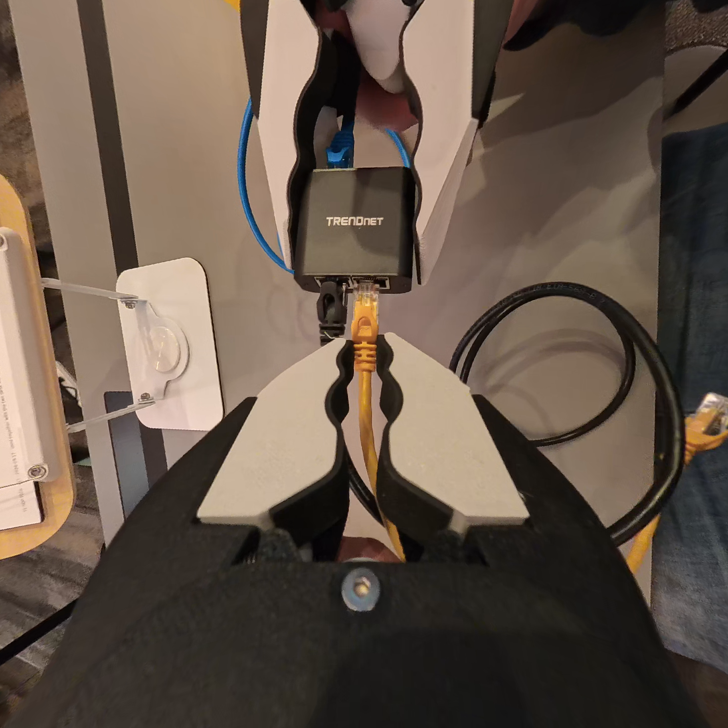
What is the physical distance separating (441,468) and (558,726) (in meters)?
0.04

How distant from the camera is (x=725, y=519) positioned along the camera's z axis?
10.10 inches

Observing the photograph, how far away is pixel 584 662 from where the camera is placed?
0.04 meters

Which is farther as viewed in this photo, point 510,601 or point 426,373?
point 426,373

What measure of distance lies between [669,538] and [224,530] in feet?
1.29

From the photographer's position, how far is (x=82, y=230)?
0.48 m

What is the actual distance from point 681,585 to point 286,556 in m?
0.40

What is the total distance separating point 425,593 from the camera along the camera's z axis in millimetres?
48

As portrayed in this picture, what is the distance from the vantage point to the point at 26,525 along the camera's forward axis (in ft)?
0.92

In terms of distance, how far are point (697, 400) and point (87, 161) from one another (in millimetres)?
758

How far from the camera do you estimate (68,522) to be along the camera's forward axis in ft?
6.05

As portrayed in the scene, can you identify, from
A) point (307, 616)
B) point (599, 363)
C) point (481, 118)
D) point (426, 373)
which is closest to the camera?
point (307, 616)

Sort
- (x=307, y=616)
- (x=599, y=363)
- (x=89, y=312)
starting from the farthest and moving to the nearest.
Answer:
1. (x=89, y=312)
2. (x=599, y=363)
3. (x=307, y=616)

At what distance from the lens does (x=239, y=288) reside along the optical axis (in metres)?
0.39

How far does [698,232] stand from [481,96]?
26.2 cm

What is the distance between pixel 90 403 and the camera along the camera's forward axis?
52.4 cm

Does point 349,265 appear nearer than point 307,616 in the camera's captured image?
No

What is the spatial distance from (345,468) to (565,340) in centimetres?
26.9

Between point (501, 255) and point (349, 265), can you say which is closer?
point (349, 265)

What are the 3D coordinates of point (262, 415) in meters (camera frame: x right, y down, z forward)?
(-0.027, 0.014, 0.087)

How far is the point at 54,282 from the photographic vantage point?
0.31 meters

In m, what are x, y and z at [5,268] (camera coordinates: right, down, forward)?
(-0.282, -0.076, 0.254)

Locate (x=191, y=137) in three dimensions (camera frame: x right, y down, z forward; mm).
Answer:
(-206, -272, 387)
